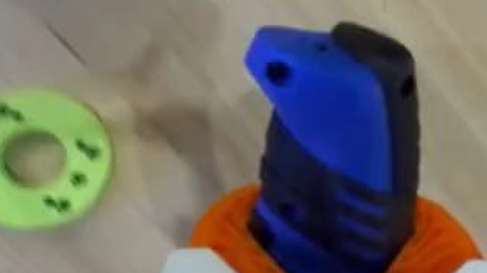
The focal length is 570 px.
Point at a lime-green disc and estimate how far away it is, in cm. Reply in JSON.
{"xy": [33, 111], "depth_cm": 35.3}
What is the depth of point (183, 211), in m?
0.409
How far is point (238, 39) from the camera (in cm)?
41.5
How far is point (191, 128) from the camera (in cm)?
40.7
